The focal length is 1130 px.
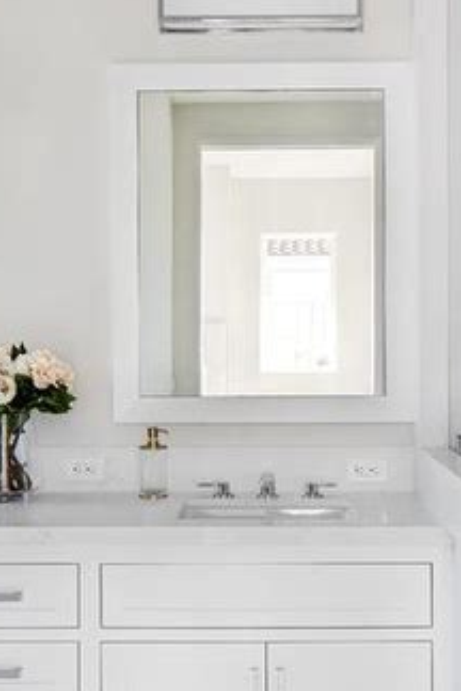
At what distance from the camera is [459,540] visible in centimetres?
244

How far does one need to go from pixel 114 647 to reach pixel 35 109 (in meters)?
1.51

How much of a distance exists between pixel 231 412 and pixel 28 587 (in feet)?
2.52

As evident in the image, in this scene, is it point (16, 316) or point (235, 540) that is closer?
point (235, 540)

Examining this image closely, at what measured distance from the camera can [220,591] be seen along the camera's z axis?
2.67 metres

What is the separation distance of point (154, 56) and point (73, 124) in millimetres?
299

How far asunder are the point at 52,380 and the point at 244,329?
539mm

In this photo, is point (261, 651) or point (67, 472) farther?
point (67, 472)

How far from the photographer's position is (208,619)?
105 inches

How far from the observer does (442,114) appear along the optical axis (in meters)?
3.04

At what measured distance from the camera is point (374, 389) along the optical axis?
3152mm

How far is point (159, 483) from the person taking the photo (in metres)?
3.13

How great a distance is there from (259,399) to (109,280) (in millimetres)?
541

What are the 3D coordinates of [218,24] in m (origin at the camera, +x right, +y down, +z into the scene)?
(-0.03, -0.89, 3.13)

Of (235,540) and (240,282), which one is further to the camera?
(240,282)

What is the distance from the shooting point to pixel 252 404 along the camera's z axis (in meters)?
3.17

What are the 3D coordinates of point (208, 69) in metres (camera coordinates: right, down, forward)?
(-0.06, -0.77, 3.17)

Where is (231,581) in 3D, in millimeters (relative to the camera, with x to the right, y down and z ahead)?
(4, 552, 2663)

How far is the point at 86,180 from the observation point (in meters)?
3.23

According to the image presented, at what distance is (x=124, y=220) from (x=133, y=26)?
21.7 inches

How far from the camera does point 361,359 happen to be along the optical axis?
316cm
